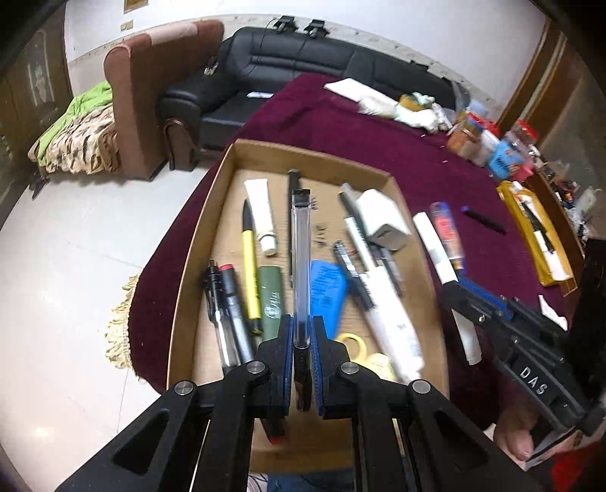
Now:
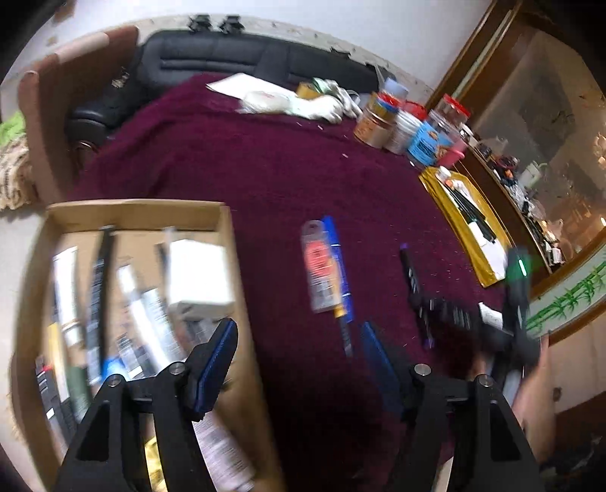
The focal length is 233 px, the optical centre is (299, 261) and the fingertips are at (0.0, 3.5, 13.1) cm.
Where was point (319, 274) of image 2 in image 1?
[446, 237]
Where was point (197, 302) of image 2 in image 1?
[396, 227]
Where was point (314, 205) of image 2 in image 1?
[429, 194]
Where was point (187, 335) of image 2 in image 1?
[375, 256]
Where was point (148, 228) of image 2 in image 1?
[326, 181]
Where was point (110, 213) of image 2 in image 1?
[293, 162]
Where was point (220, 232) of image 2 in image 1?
[386, 193]
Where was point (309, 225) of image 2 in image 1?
[435, 205]
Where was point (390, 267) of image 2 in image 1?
[482, 247]
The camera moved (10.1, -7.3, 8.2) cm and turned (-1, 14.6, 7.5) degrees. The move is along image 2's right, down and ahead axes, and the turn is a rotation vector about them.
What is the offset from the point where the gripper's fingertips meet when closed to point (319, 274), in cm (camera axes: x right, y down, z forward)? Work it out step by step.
Match in image 1: (446, 237)
Lens distortion: too large to triangulate
Depth by eye ~ 24.0 cm
Right of the camera = (x - centre x) * depth / focal length = (319 - 299) * 24.0 / 233 = 2.1 cm
Down from the camera = (y - centre y) * depth / focal length = (274 - 261) * 24.0 / 233 = 1.3 cm
From the fingertips = (right, down, depth) - fingertips = (2.1, 1.3, 24.0) - (0.0, 3.5, 13.1) = (2.1, -2.2, 10.9) cm
Would the fingertips close on that exact spot? no
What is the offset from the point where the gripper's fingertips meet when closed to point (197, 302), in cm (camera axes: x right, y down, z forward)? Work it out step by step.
Match in image 1: (396, 227)
Lens distortion: too large to triangulate
Depth by eye ~ 15.1 cm
Right of the camera ~ -7.2 cm
Down from the camera ~ 2.9 cm
From the fingertips = (right, down, depth) - fingertips = (-7.2, 2.9, 15.1) - (0.0, 3.5, 13.1) = (-7.2, -0.6, 2.0) cm
Would the fingertips close on that exact spot? no
